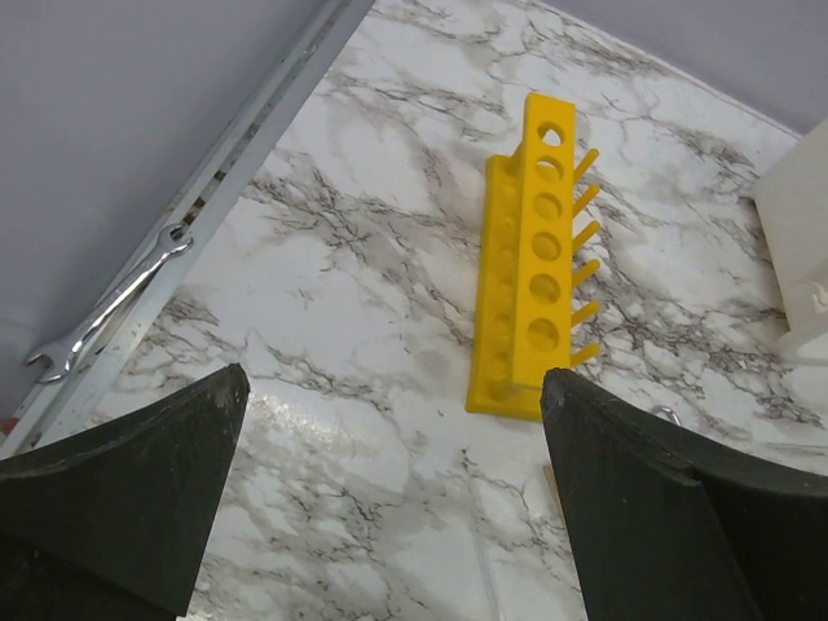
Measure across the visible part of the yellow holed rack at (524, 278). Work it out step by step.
Actual size ≈ 24.7 cm
Edge pixels: (529, 419), (556, 98)
Size in pixels = √((556 - 529)² + (419 - 98)²) = 322 px
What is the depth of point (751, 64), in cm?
54.0
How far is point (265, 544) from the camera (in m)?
0.333
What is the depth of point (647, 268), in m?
0.468
